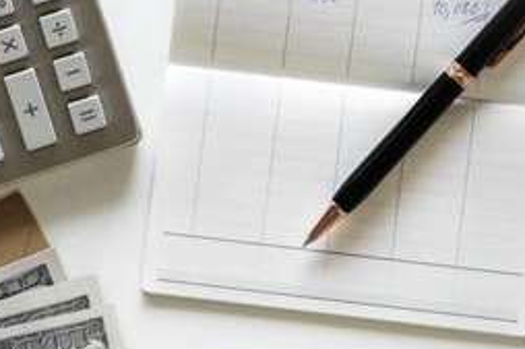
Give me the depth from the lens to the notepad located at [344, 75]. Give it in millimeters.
About 655 millimeters

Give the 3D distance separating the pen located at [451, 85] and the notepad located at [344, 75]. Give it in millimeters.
About 39 millimeters

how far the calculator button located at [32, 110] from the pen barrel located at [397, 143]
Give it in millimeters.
About 132 millimeters

